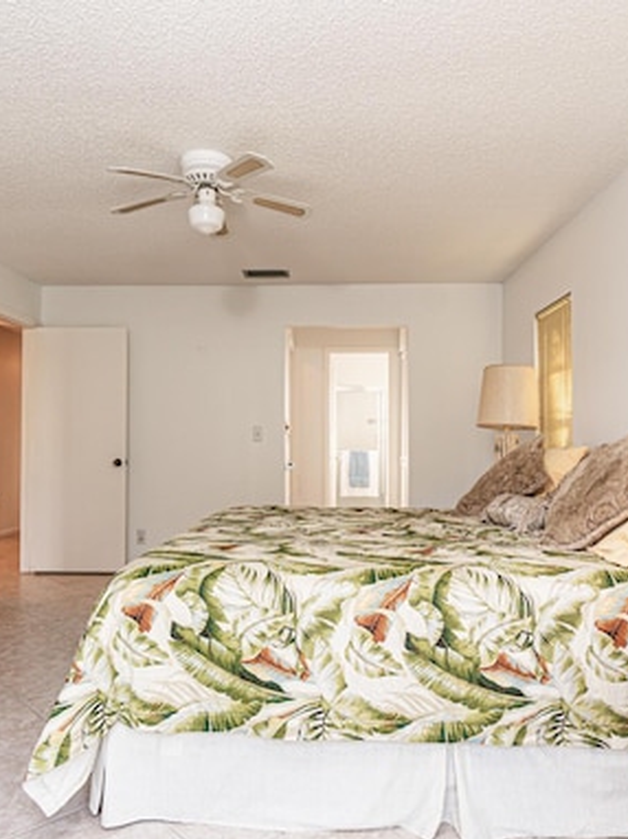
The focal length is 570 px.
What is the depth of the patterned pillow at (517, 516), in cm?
241.4
